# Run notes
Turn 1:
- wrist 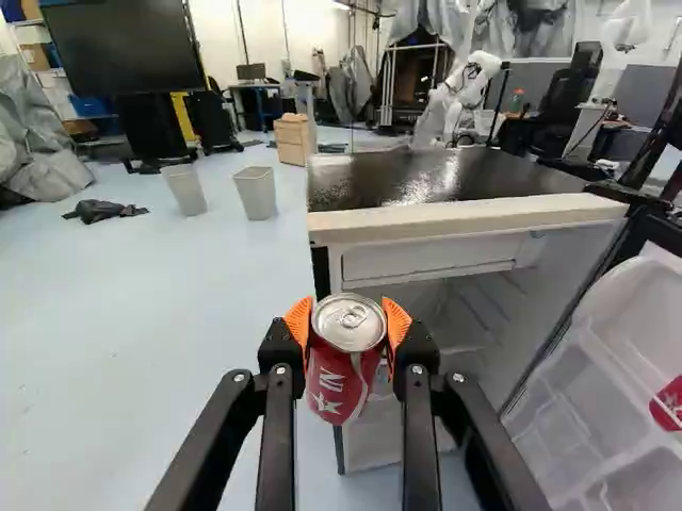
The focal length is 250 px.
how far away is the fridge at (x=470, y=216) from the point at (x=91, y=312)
1.82m

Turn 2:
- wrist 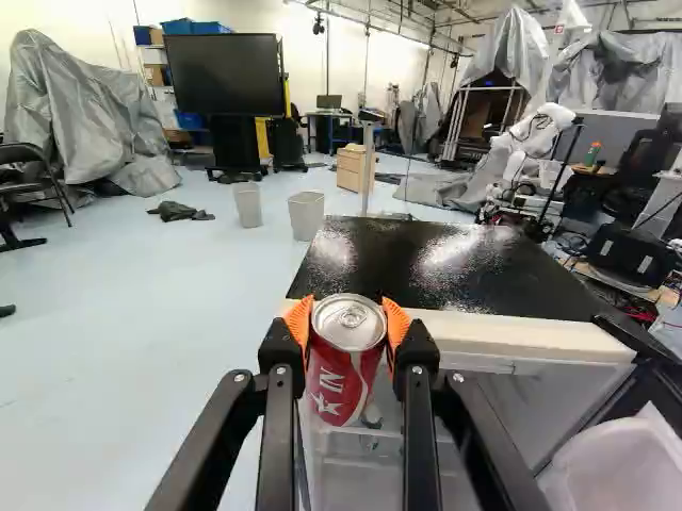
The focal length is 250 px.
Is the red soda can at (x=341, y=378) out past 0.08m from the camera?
yes

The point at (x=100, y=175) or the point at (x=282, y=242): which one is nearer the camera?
the point at (x=282, y=242)

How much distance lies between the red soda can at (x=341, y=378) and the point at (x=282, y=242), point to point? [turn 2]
2.21m

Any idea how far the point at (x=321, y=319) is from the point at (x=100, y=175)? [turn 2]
4.12m

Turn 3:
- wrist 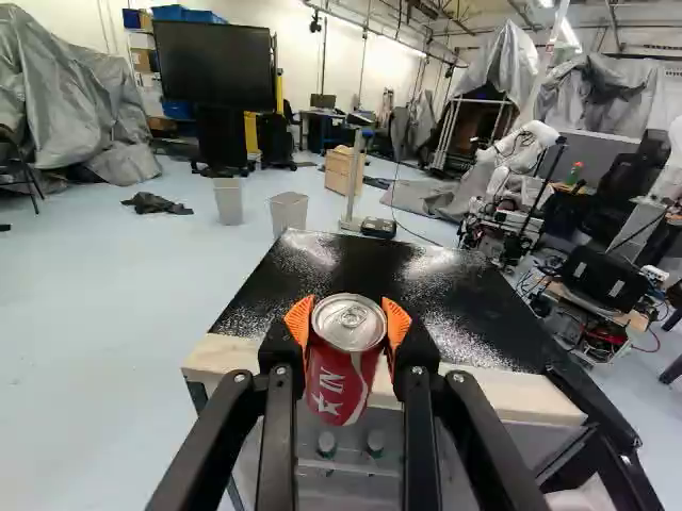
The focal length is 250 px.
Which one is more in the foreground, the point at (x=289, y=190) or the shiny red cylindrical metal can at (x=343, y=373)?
the shiny red cylindrical metal can at (x=343, y=373)

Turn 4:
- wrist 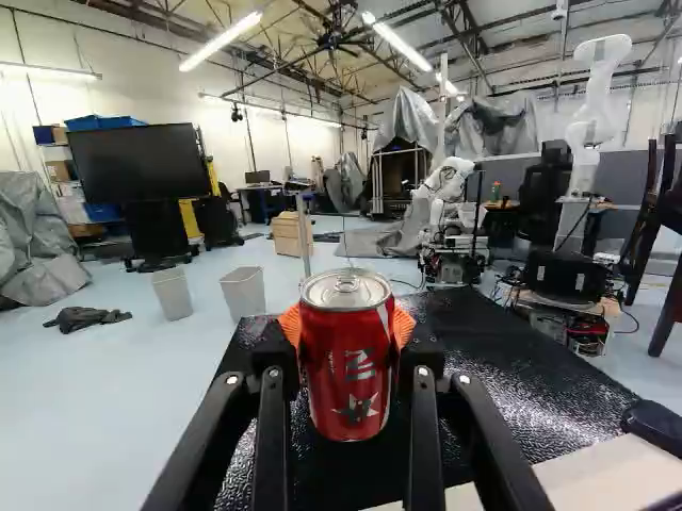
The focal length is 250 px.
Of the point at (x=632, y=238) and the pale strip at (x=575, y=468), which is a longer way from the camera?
the point at (x=632, y=238)

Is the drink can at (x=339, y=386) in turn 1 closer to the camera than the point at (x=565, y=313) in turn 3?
yes

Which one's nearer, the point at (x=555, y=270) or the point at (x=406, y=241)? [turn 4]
the point at (x=555, y=270)

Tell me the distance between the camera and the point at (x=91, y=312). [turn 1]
1.30m

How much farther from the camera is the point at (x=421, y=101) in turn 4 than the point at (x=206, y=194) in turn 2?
1.29m

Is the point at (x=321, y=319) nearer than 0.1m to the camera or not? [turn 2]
no

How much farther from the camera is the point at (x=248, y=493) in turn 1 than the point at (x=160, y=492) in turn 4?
0.62m

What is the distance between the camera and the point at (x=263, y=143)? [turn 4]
6.75m

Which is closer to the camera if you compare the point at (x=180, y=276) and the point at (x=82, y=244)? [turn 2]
the point at (x=180, y=276)

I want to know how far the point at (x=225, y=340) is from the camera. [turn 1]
1.15m

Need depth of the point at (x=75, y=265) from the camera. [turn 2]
1.84m

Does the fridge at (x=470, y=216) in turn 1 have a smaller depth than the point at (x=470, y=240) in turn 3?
yes

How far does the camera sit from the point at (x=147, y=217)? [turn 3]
2.41m

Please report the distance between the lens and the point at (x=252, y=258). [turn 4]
3.85m

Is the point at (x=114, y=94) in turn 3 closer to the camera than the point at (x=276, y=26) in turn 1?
yes

